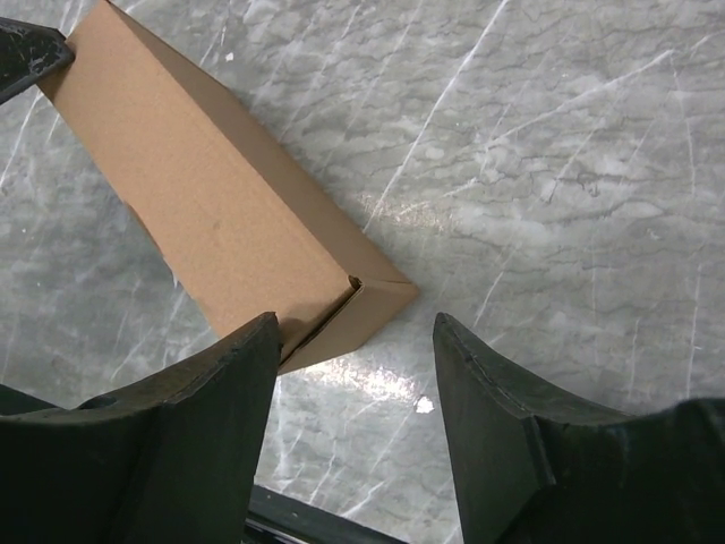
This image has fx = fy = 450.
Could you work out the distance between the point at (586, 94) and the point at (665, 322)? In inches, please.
Roughly 4.5 in.
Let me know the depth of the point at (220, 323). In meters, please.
Estimated at 0.161 m.
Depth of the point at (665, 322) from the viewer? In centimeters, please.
20.1 cm, roughly.
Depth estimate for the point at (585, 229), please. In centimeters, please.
It's 21.4 cm away.
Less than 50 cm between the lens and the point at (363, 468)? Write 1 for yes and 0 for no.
1
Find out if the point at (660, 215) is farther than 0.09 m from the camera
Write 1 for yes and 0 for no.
1
